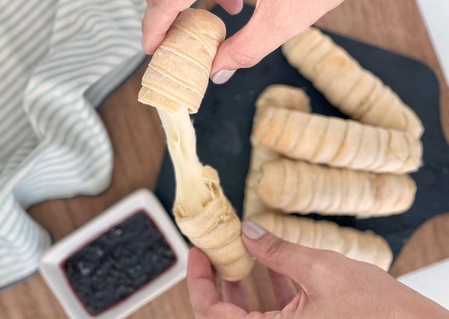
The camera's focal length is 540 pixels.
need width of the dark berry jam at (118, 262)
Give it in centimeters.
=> 4.5 cm.
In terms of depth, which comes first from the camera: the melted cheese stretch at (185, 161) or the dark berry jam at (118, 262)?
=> The melted cheese stretch.
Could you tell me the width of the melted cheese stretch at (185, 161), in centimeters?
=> 1.4 cm.
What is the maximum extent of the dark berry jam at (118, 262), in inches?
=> 2.8 in.
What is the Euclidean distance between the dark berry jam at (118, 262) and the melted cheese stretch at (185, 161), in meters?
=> 0.118 m.
